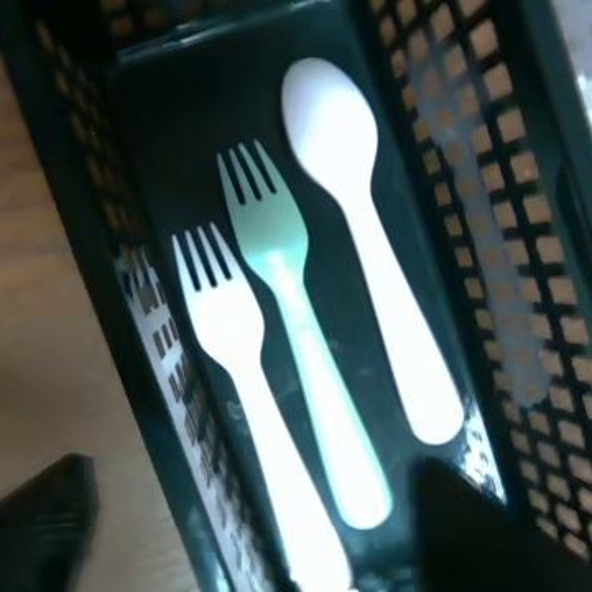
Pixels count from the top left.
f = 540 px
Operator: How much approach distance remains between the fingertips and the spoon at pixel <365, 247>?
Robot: 5 inches
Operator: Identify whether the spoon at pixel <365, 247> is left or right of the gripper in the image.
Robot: Right
